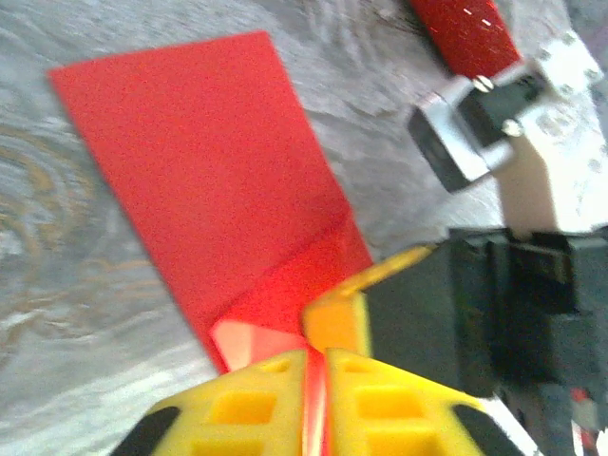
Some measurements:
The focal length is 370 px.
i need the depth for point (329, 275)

approximately 18.4 cm

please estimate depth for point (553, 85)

approximately 12.7 cm

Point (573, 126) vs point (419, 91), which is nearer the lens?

point (419, 91)

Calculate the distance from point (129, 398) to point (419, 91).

approximately 23.1 cm

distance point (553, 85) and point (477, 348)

approximately 9.7 cm

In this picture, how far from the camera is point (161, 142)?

approximately 14.4 cm

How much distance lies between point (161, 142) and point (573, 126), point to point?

approximately 43.2 cm

